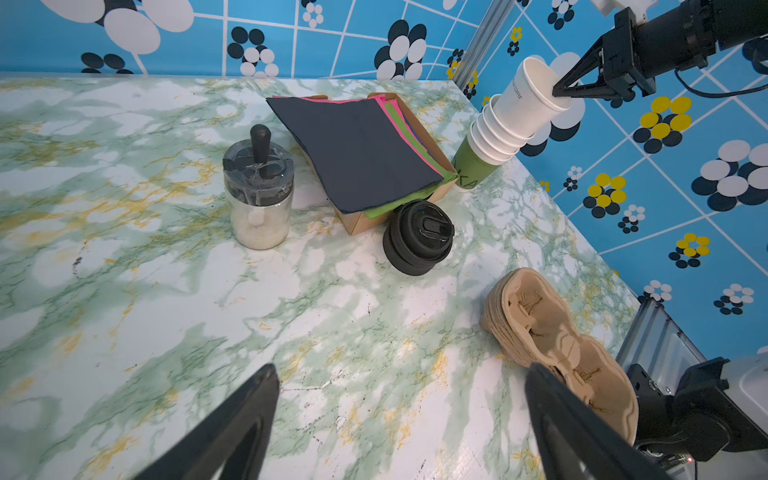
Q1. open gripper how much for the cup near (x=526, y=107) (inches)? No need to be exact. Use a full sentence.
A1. The cup near (x=526, y=107) is roughly 4 inches across.

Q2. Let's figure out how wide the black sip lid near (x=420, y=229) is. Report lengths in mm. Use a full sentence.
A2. The black sip lid near (x=420, y=229) is approximately 99 millimetres in width.

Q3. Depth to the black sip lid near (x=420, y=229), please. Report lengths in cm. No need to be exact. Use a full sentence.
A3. The black sip lid near (x=420, y=229) is at a depth of 36 centimetres.

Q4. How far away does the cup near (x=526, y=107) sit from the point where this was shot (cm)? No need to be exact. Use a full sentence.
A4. The cup near (x=526, y=107) lies at roughly 39 centimetres from the camera.

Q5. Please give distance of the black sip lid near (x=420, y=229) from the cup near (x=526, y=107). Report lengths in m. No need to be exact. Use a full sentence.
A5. The vector from the black sip lid near (x=420, y=229) to the cup near (x=526, y=107) has a length of 0.23 metres.

